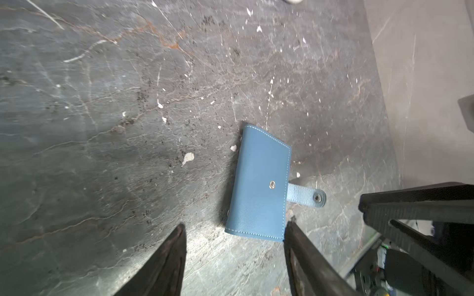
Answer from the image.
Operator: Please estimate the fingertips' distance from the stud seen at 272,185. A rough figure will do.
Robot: Estimated at 4 in.
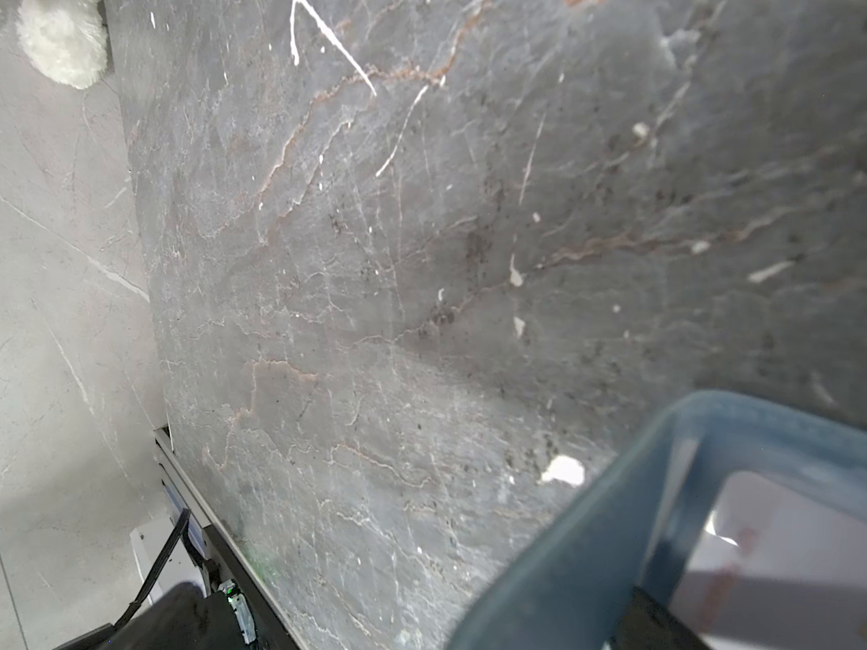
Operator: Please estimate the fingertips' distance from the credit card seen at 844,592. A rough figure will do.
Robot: Estimated at 3 in.
